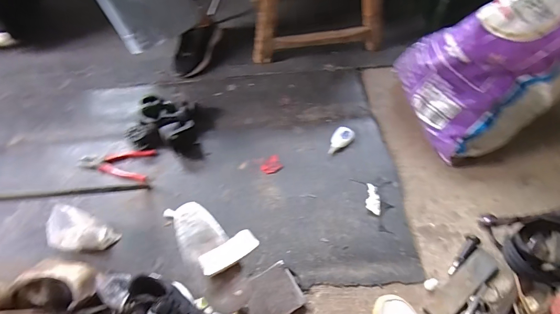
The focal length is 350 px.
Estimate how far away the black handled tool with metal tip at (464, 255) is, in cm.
76.7
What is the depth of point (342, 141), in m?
0.904
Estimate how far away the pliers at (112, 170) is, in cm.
89.8
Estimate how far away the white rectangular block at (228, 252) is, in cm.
42.3
